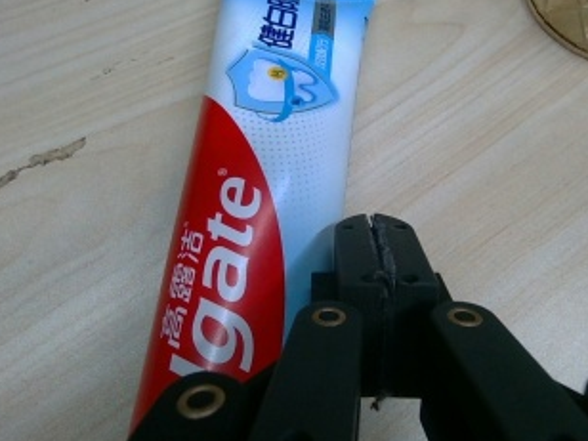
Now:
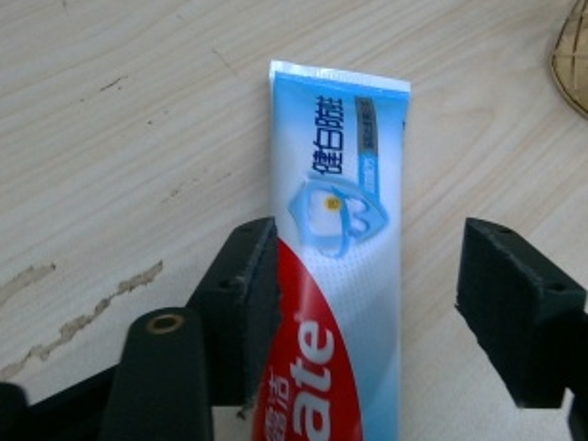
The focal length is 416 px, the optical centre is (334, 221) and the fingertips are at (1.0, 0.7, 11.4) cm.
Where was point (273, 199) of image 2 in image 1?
[212, 64]
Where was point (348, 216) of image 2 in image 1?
[293, 86]
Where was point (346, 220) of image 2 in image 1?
[290, 89]
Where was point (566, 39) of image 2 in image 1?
out of view
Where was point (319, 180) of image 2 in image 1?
[265, 50]
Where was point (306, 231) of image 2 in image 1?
[243, 94]
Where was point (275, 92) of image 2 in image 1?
out of view
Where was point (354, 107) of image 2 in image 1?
out of view
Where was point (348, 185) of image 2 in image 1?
[296, 59]
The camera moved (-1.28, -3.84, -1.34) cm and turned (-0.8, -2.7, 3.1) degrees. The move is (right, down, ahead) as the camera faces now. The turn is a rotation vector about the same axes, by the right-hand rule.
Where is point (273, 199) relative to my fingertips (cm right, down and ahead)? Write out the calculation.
In image 1: (212, 64)
Lens distortion: small
Corrected for the turn = (212, 64) rotated by (0.8, 2.7, -3.1) degrees = (224, 66)
Disparity in y = 66 − 199 = -133 px
Pixels from centre = 66 − 221 = -155 px
Depth = (focal length × move down − pixels from centre × move ahead) / disparity = (416 × (-3.84) − (-155) × (-1.34)) / (-133) = (-1597.44 − 207.7) / (-133) = -1805.14 / (-133) = 13.6 cm
Right of the camera = (x − centre x) × depth / focal length = (273 − 334) × 13.6 / 416 = -2.0 cm
Down from the camera = (y − centre y) × depth / focal length = (199 − 221) × 13.6 / 416 = -0.7 cm
Offset = (right, down, depth) − fingertips = (-2.0, -0.7, 13.6) − (1.0, 0.7, 11.4) = (-3.0, -1.4, 2.2) cm
Between the fingers? no
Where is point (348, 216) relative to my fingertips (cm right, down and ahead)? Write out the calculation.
In image 1: (293, 86)
Lens distortion: small
Corrected for the turn = (293, 86) rotated by (0.8, 2.7, -3.1) degrees = (305, 82)
Disparity in y = 82 − 216 = -134 px
Pixels from centre = 82 − 221 = -139 px
Depth = (focal length × move down − pixels from centre × move ahead) / disparity = (416 × (-3.84) − (-139) × (-1.34)) / (-134) = (-1597.44 − 186.26) / (-134) = -1783.7 / (-134) = 13.3 cm
Right of the camera = (x − centre x) × depth / focal length = (348 − 334) × 13.3 / 416 = 0.4 cm
Down from the camera = (y − centre y) × depth / focal length = (216 − 221) × 13.3 / 416 = -0.2 cm
Offset = (right, down, depth) − fingertips = (0.4, -0.2, 13.3) − (1.0, 0.7, 11.4) = (-0.6, -0.9, 1.9) cm
Between the fingers? no
